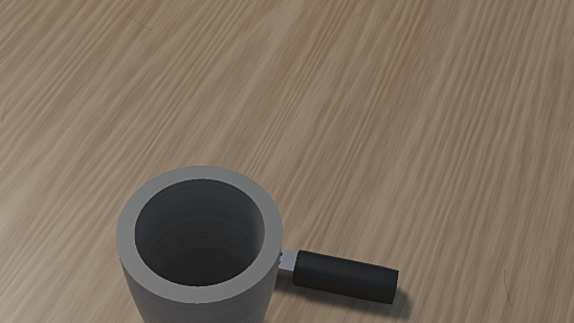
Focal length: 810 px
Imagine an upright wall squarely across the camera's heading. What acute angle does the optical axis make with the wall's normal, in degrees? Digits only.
51
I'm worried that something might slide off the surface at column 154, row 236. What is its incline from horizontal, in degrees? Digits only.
86
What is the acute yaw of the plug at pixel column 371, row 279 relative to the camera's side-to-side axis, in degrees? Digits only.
12
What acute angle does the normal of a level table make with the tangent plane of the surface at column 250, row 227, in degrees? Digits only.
3
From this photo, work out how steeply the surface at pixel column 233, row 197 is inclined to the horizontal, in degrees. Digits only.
89
